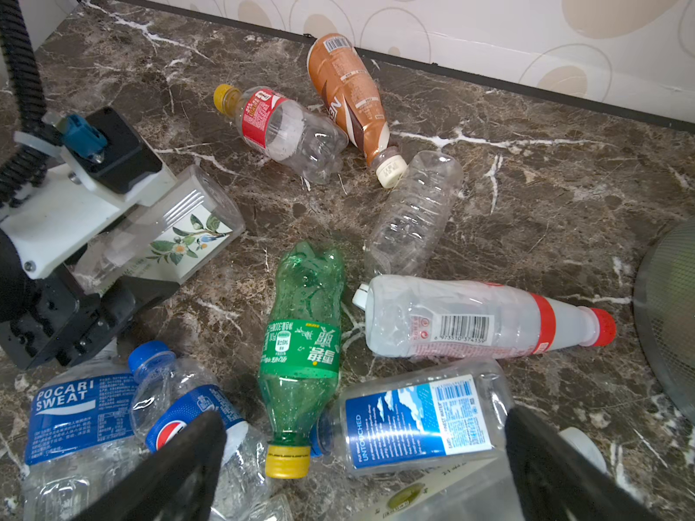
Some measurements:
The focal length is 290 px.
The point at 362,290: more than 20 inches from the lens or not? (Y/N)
N

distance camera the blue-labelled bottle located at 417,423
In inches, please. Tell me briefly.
Roughly 7.4 inches from the viewpoint.

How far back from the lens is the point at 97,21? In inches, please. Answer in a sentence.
The point at 97,21 sits about 18.3 inches away.

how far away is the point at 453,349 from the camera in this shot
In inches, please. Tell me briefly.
Somewhere near 8.5 inches.

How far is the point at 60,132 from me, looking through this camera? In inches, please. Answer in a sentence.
It's about 6.5 inches away.

